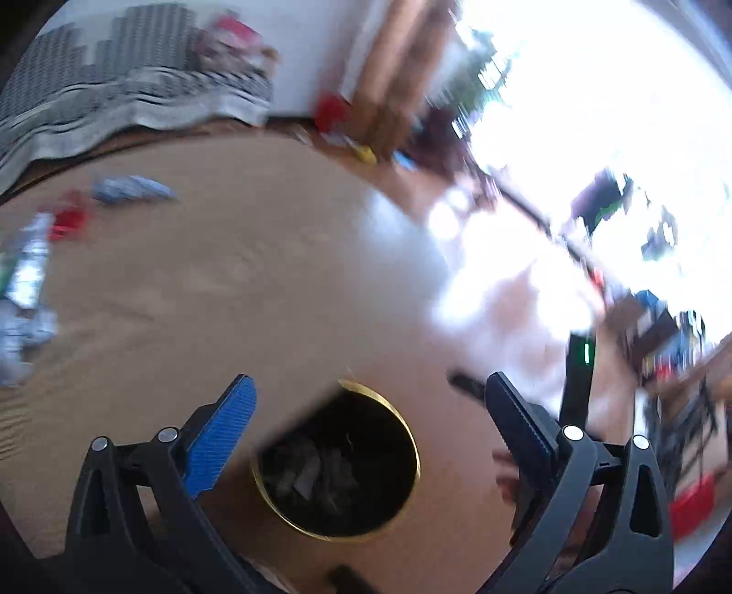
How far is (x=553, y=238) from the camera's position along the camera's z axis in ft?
8.646

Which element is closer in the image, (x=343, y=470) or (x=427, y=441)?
(x=343, y=470)

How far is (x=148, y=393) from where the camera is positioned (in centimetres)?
14.7

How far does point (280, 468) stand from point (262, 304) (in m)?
0.388

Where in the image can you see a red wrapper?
(69, 220)

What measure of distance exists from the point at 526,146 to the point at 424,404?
9.472 ft

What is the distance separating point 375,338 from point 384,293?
6.5 cm

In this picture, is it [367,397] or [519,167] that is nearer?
[367,397]

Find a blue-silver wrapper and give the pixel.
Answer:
(131, 188)

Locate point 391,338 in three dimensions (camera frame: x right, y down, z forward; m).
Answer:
(0.024, 0.041, 0.267)

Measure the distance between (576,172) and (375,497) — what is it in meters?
3.248

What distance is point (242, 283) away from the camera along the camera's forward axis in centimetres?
24.4

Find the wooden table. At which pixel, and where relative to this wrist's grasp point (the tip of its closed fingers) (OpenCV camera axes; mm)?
[206,283], offset (-146, -46, 97)

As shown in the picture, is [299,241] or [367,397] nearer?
[299,241]

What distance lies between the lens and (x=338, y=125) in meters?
2.078

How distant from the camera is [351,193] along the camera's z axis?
17.23 inches

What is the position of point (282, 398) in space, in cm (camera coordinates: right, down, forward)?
(-6.2, 7.5, 19.0)

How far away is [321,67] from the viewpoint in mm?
1693

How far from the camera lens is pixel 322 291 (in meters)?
0.275

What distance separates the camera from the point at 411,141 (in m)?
2.290
